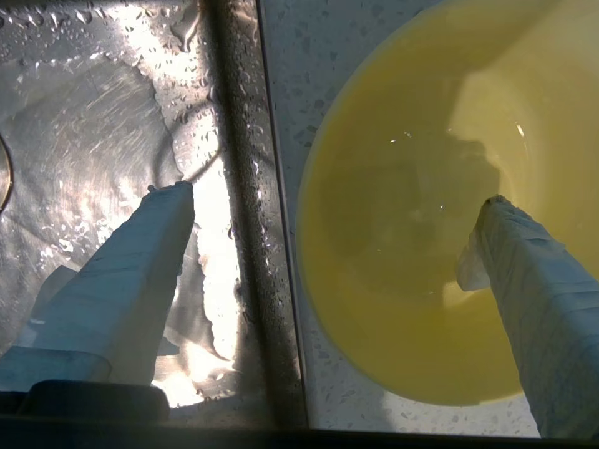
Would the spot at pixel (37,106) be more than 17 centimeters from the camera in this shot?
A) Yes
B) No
A)
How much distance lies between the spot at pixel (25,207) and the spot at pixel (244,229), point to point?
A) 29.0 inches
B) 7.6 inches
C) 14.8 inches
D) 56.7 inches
B)
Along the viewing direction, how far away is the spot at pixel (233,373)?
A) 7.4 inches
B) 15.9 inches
B)
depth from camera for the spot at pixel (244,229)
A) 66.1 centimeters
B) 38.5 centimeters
B)
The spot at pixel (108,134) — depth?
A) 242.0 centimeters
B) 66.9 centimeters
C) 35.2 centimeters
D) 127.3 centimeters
C)
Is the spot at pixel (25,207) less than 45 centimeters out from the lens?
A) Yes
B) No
A)
